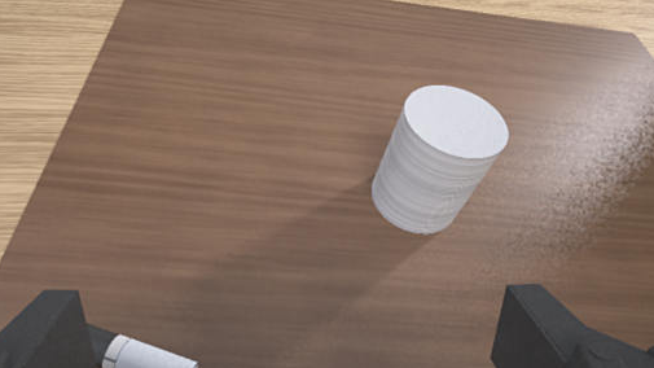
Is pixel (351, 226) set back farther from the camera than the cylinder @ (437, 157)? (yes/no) Yes.
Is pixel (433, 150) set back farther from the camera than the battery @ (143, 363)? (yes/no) Yes.
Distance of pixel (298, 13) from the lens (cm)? 36.9cm.
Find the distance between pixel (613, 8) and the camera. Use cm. 47.5cm.
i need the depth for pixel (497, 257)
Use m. 0.247m.
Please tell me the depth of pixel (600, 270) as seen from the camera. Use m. 0.254m.
